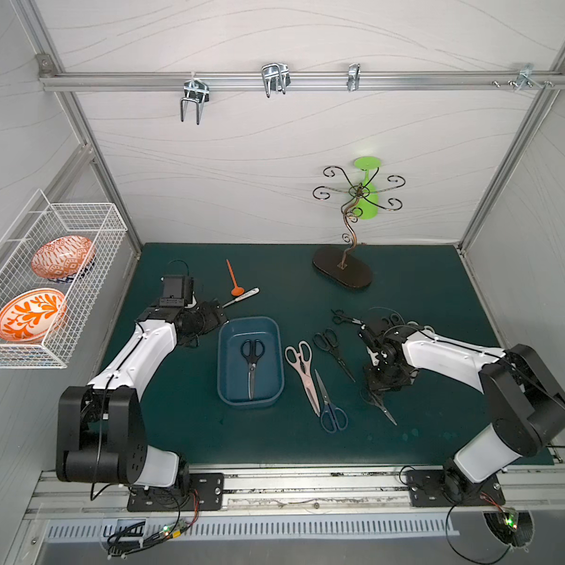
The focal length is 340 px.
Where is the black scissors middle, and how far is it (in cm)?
(326, 341), 98.6 cm
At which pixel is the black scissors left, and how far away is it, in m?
(251, 351), 0.959 m
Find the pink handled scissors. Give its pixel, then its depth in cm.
(300, 356), 95.7 cm
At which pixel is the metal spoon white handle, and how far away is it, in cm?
(252, 293), 109.6 cm
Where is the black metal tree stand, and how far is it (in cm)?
(348, 268), 115.1 cm
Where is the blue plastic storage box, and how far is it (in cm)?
(250, 362), 94.3 cm
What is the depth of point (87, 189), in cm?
97.7
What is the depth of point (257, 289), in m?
1.108
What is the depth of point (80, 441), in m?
0.432
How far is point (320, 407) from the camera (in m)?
0.867
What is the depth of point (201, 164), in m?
1.014
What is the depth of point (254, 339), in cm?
98.4
